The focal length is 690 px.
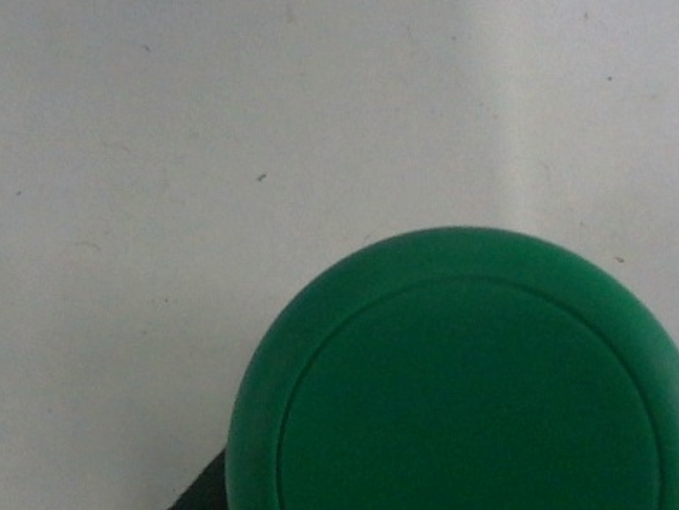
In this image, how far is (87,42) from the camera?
148 mm

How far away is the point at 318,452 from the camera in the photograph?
6.5cm

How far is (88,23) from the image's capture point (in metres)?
0.149

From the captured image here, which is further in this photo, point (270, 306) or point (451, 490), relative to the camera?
point (270, 306)

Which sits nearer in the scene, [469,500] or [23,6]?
[469,500]

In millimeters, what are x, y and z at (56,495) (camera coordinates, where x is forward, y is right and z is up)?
(129, -53, -46)

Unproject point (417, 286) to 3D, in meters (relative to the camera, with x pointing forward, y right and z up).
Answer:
(0.067, 0.008, -0.003)

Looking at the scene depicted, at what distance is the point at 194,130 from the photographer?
141mm

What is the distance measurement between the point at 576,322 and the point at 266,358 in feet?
0.099

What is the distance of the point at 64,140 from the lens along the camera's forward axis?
14.4cm

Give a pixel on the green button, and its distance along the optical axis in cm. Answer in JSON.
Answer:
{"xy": [474, 457], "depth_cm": 6.4}

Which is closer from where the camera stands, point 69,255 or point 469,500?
point 469,500

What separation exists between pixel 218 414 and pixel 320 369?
6.8 centimetres

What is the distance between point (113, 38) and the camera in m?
0.148

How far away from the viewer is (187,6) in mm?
147

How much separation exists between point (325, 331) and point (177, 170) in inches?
3.22

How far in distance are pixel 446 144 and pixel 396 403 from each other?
7.9 cm

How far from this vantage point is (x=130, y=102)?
0.144 m
